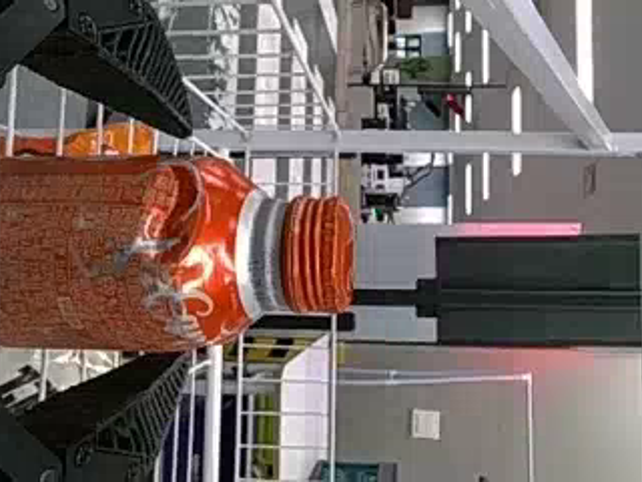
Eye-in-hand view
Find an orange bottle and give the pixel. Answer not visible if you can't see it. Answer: (137, 258)
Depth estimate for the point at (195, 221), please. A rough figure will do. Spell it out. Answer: twelve centimetres
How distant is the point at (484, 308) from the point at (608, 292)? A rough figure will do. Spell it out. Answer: thirty-six centimetres
